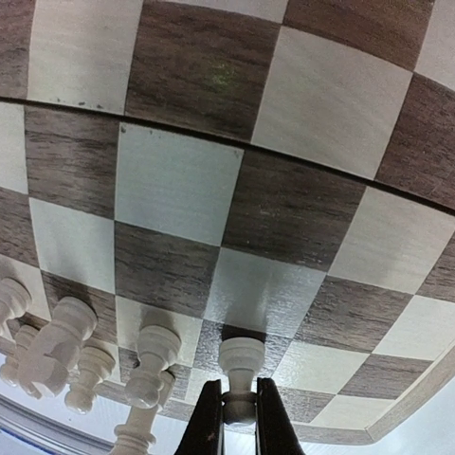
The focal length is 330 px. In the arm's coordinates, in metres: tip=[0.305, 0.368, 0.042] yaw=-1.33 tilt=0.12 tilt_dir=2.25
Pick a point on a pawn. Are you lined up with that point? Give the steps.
Pawn: pixel (96, 364)
Going straight down, the gripper lands at: (240, 394)
Offset right in the image ≈ -0.060 m
Offset up in the image ≈ -0.013 m (measured in the arm's xy plane; from this camera angle, the point appears above the landing spot)
Image right, in the arm's axes = (cos(yaw), sin(yaw)) = (cos(-1.33), sin(-1.33)) = (0.238, -0.971)
Image up, in the arm's axes = (-sin(yaw), cos(yaw)) = (0.971, 0.238)
Move = offset right × image right + offset up × image up = -0.060 × (0.238, -0.971) + (-0.013) × (0.971, 0.238) = (-0.027, 0.055) m
Target = tip + move = (0.305, 0.368) + (-0.027, 0.055) = (0.278, 0.423) m
Length of the move = √((-0.027)² + 0.055²) = 0.061 m
Lined up (within 0.02 m)? 0.061 ≥ 0.02, so no
